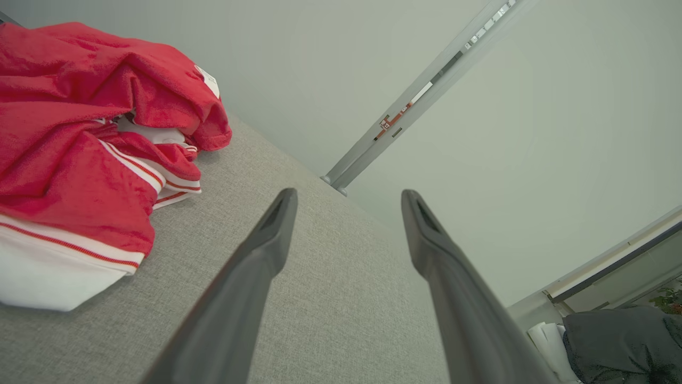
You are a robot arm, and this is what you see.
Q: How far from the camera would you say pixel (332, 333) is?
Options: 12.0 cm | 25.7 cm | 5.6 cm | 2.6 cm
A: 25.7 cm
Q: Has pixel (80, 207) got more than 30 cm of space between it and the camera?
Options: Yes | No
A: No
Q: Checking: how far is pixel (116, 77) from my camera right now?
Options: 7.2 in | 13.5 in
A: 7.2 in
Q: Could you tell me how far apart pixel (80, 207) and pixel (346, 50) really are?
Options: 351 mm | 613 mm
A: 613 mm
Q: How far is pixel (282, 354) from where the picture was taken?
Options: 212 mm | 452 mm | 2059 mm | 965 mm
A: 212 mm
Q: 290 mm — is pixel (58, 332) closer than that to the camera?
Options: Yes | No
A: Yes
